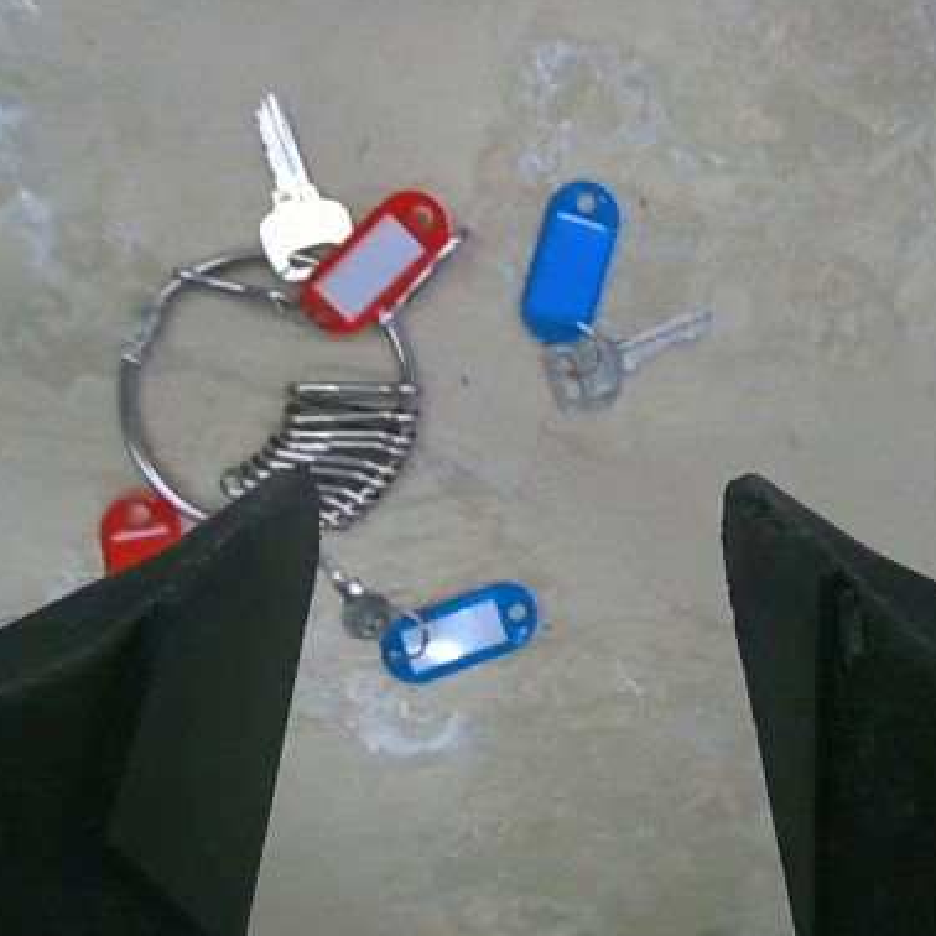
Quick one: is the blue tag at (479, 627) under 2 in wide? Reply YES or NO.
YES
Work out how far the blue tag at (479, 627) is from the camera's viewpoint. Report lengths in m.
It's roughly 0.297 m from the lens.
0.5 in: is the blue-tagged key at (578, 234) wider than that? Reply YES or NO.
YES
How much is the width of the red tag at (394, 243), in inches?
roughly 0.8 in
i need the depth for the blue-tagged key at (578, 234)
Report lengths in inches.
Approximately 11.3 in.
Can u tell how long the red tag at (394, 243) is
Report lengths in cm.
That's around 4.8 cm.
